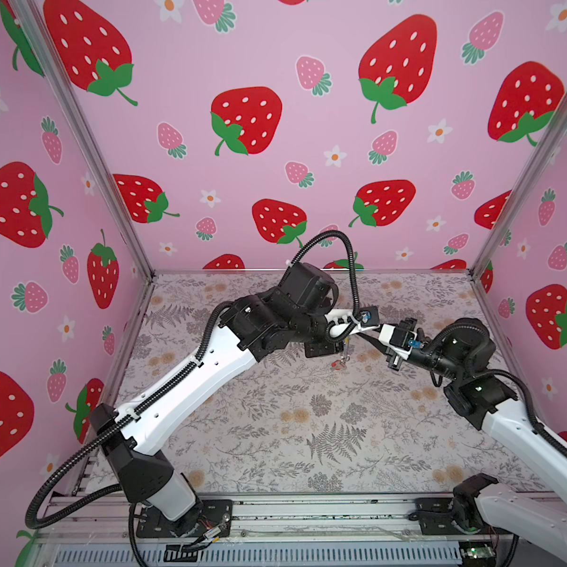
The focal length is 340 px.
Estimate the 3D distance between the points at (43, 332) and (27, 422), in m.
0.189
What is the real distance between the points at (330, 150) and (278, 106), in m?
0.177
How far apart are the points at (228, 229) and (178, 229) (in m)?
0.160
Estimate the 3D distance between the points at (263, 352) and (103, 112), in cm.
78.3
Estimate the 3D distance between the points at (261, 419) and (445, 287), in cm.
77.1
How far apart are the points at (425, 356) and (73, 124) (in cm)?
97.1
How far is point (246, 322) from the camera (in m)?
0.467
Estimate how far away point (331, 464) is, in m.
0.830
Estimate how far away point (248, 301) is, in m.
0.483
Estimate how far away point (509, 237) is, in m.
1.102
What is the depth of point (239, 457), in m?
0.842
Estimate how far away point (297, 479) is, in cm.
81.4
